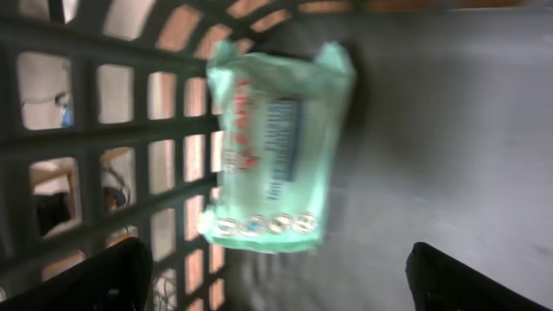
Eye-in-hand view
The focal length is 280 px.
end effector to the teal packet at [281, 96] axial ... 2.4 inches
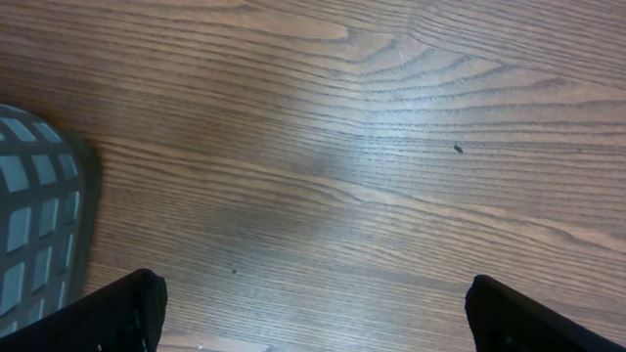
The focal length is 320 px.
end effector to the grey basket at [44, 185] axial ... 3.5 inches
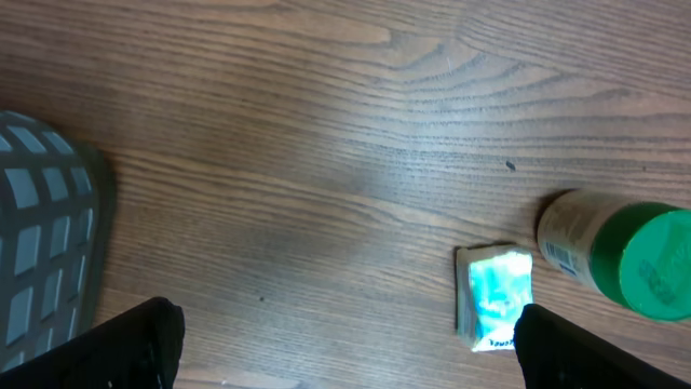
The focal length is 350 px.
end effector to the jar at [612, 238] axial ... 3.9 inches
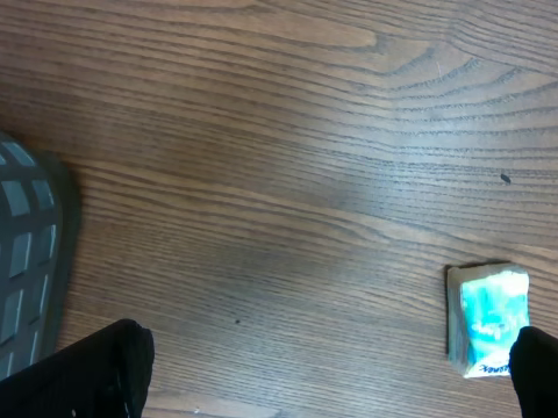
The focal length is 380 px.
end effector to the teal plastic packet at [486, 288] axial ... 5.2 inches
